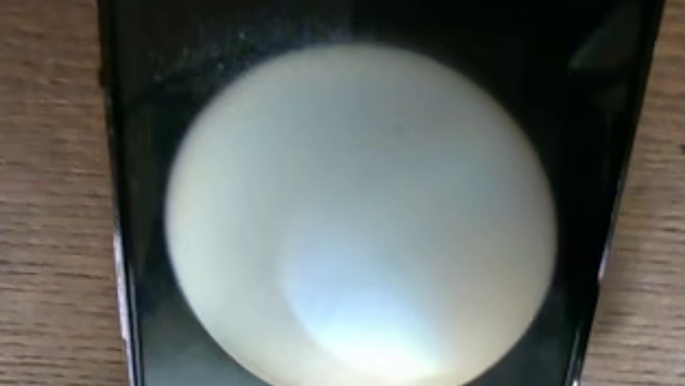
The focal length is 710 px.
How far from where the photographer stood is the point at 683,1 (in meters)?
0.10

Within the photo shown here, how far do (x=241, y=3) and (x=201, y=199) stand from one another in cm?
2.7

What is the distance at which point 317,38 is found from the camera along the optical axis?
94 mm

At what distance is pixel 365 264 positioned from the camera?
100mm

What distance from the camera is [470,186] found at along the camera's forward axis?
0.317ft

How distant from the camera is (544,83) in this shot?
0.09 m

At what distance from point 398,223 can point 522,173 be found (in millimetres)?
18

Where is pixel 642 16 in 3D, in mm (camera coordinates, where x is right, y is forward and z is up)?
(39, 91, 23)

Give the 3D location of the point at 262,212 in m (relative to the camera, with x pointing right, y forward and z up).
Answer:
(-0.011, 0.100, -0.003)

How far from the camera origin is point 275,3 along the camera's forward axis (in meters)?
0.09

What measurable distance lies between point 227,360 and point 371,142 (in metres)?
0.04

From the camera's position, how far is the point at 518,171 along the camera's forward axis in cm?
9.6

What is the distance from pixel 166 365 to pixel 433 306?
44 millimetres

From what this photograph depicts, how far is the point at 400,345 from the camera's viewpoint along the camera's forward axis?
10.5 centimetres

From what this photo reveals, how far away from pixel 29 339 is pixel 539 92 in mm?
93

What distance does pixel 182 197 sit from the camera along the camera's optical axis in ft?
0.34

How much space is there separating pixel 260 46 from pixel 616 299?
0.216 ft

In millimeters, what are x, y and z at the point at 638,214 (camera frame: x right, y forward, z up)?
(45, 104, -3)

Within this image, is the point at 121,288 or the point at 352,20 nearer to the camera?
the point at 352,20

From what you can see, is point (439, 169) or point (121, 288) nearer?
point (439, 169)

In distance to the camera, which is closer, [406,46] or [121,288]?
[406,46]
